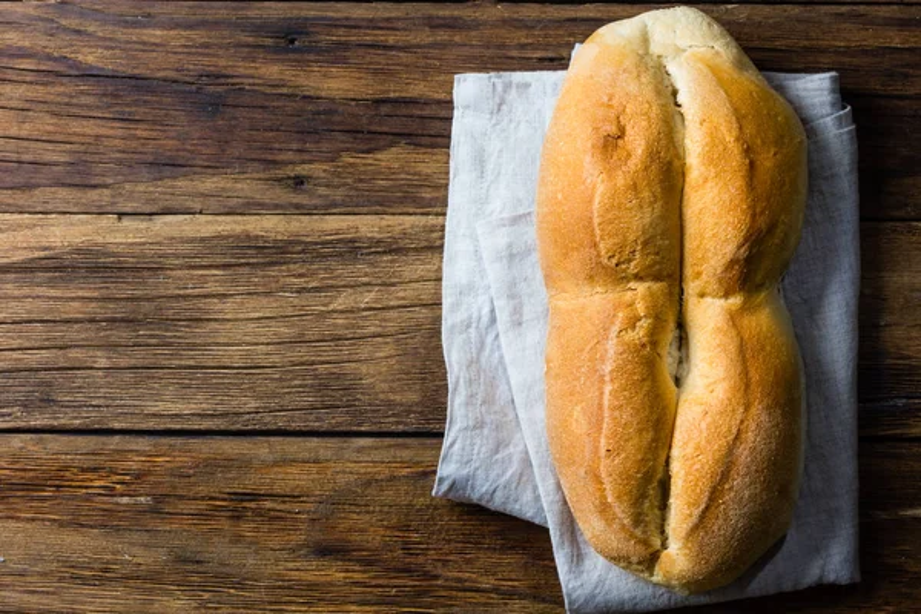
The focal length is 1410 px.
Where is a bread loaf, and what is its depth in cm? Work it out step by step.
Location: (671, 298)
Opposite edges: (662, 13), (685, 588)
Span in pixels = √((685 − 662)² + (588 − 13)²) = 575 px
Actual span ≈ 22.3 cm
Depth = focal length × actual span ÷ span in pixels = 1410 × 22.3 ÷ 575 = 54.7 cm
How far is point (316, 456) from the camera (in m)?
0.614
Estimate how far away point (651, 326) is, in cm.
54.2
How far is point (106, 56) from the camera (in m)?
0.639
